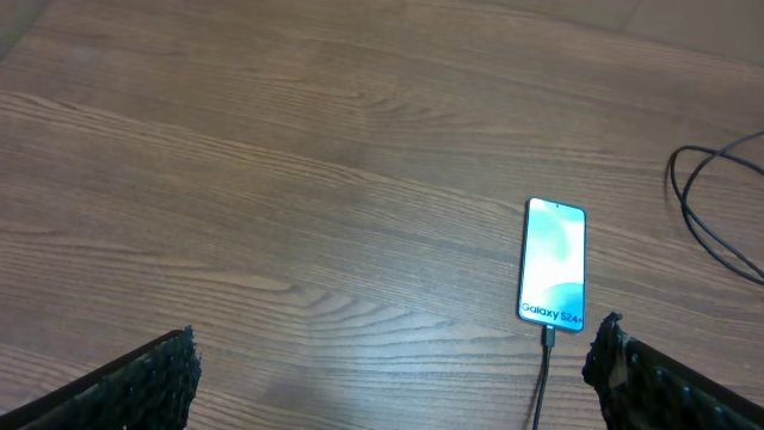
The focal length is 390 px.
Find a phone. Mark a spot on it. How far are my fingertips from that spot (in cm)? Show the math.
Where the fingertips would meet: pixel (379, 353), depth ≈ 9.5 cm
Phone: pixel (553, 266), depth ≈ 46.0 cm
Ahead = object depth − fingertip depth = 46.0 − 9.5 = 36.5 cm
Right of the fingertips ≈ 20.4 cm
Down from the fingertips ≈ 2.7 cm
Total distance = √(ahead² + right² + down²) = √(36.5² + 20.4² + 2.7²) = 41.9 cm
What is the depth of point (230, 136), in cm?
49.8
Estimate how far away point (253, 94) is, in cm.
52.8
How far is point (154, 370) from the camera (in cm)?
7.6
